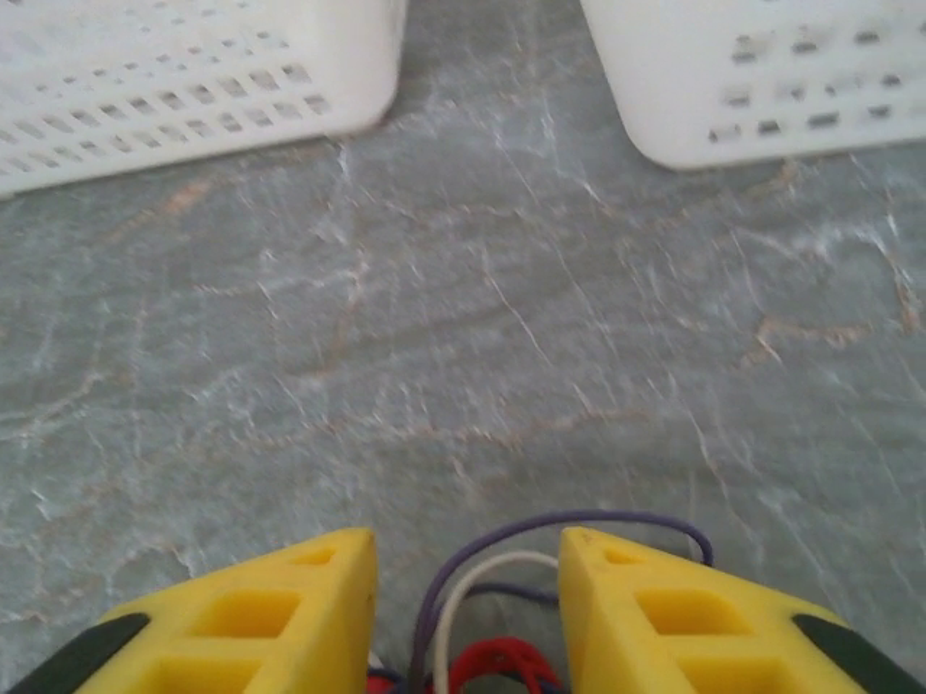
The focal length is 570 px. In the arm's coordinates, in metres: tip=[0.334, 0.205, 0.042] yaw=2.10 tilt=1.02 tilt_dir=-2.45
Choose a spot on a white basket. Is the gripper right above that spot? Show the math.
White basket: pixel (117, 86)
Going straight down, the gripper lands at: (502, 579)
Gap right in the picture ≈ -0.100 m
Gap up in the picture ≈ 0.129 m
Picture right, in the arm's axes = (cos(yaw), sin(yaw)) = (cos(2.10), sin(2.10)) = (-0.505, 0.863)
Picture up, in the arm's axes = (-sin(yaw), cos(yaw)) = (-0.863, -0.505)
Move = gap right × picture right + gap up × picture up = -0.100 × (-0.505, 0.863) + 0.129 × (-0.863, -0.505) = (-0.061, -0.151) m
New position = tip + move = (0.334, 0.205) + (-0.061, -0.151) = (0.273, 0.054) m
Distance to move = √((-0.061)² + (-0.151)²) = 0.163 m
Lined up (within 0.02 m)? 0.163 ≥ 0.02, so no
